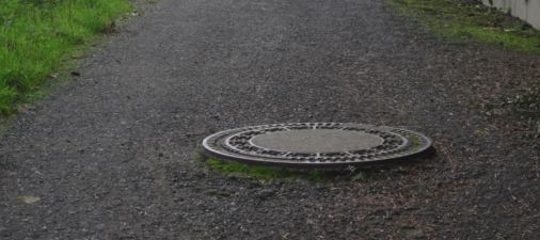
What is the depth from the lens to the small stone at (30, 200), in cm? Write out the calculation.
Edges: (19, 198), (40, 198)
True size across the line of sight ~ 11.0 cm
Size in pixels = 40 - 19 = 21 px
Focal length ~ 970 px
Depth = focal length * true size / size in pixels = 970 * 11.0 / 21 = 508.1 cm
